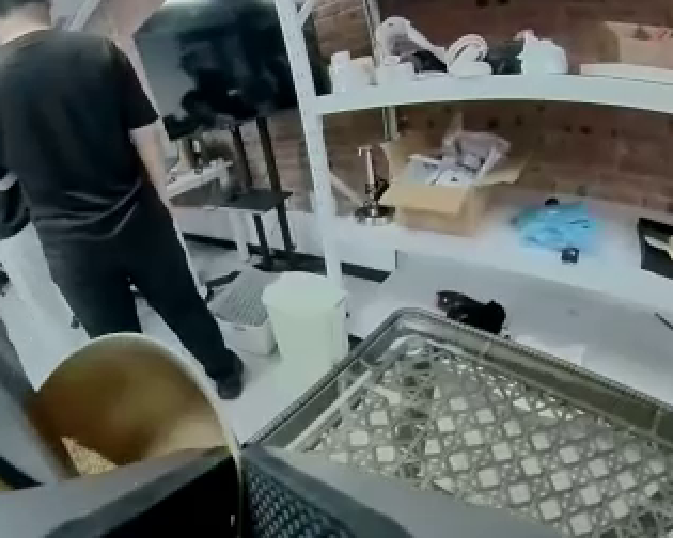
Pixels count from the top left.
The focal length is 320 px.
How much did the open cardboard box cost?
Can't tell from the photo.
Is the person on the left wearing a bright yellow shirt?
No, the person's shirt is black.
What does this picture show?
A cluttered workspace with a metal-framed shelf and table against a brick wall, a patterned basket or tray in the foreground, and a person in dark clothes standing with their back to the camera.
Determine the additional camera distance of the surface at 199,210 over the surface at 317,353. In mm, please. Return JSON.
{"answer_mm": 1210}
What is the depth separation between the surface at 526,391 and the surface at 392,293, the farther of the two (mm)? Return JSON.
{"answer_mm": 991}
